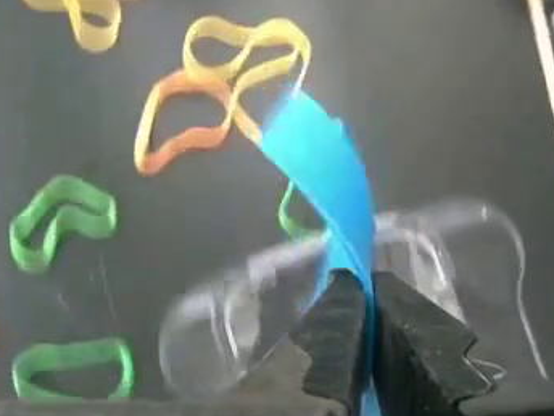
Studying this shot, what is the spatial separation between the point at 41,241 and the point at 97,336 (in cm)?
6.9

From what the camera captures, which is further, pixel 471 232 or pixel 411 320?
pixel 471 232

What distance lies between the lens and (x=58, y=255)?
336 millimetres

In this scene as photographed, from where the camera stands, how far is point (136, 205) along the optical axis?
33.6 cm

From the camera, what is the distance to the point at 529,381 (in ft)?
0.201

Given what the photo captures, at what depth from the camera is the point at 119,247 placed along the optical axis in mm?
335

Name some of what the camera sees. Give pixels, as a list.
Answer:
- blue rubber band (322, 173)

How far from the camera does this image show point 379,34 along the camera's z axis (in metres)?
0.337

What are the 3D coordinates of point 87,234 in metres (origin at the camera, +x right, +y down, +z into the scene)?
(-0.117, 0.016, 0.336)

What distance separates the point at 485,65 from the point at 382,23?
7.4 centimetres

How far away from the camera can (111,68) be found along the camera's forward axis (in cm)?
33.9

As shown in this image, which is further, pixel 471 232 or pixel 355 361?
pixel 471 232

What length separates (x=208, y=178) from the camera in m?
0.336

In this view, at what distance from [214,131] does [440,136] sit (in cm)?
14.6

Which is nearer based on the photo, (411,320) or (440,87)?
(411,320)

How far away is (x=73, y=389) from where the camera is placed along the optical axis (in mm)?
333

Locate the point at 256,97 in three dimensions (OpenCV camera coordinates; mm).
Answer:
(-12, -71, 337)

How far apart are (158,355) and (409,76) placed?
0.787 feet
